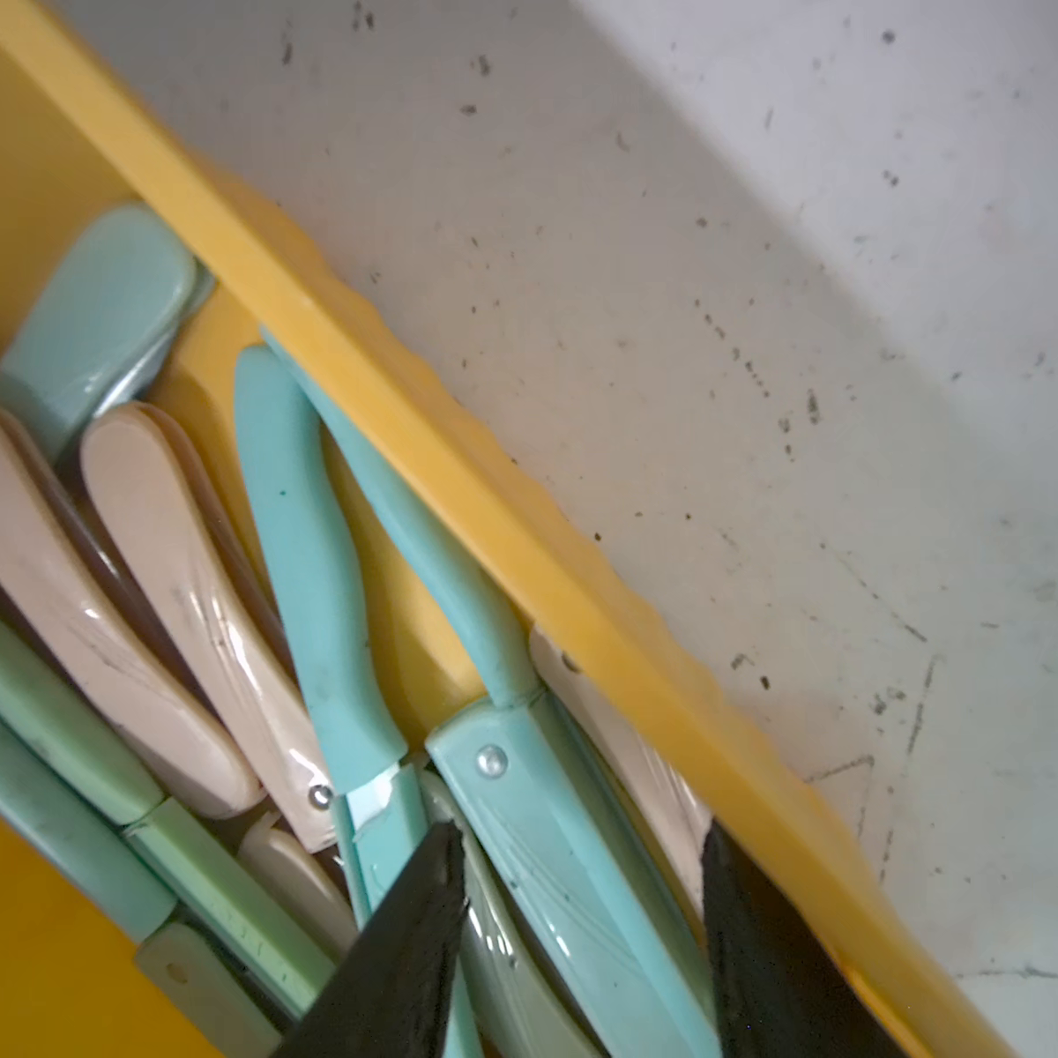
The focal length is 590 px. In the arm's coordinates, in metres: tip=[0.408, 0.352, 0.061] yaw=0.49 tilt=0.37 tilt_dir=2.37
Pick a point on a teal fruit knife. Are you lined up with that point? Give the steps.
Teal fruit knife: at (514, 778)
Going straight down, the gripper lands at: (592, 771)
Error right in the image ≈ -0.016 m
Error up in the image ≈ -0.003 m
Image right, in the arm's axes = (cos(yaw), sin(yaw)) = (cos(0.49), sin(0.49)) = (0.882, 0.471)
Image up, in the arm's axes = (-sin(yaw), cos(yaw)) = (-0.471, 0.882)
Move = error right * image right + error up * image up = -0.016 * (0.882, 0.471) + (-0.003) * (-0.471, 0.882) = (-0.013, -0.010) m
New position = tip + move = (0.408, 0.352) + (-0.013, -0.010) = (0.395, 0.342) m
Length of the move = sqrt((-0.013)^2 + (-0.010)^2) = 0.016 m
Lined up (within 0.02 m)? 0.016 < 0.02, so yes
